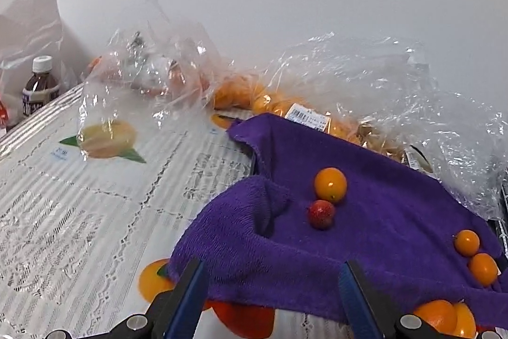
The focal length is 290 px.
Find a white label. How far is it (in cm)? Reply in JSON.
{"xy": [309, 115], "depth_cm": 39.5}
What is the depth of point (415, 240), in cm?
28.2
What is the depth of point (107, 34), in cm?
40.8
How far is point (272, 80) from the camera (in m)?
0.400
